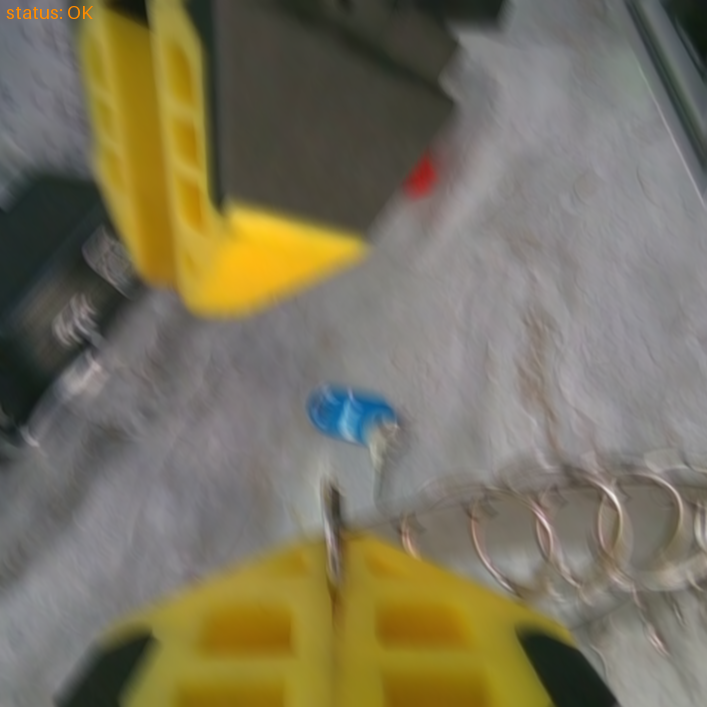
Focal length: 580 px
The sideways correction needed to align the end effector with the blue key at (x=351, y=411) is 9mm to the right.
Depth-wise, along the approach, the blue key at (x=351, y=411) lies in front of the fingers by 171mm.
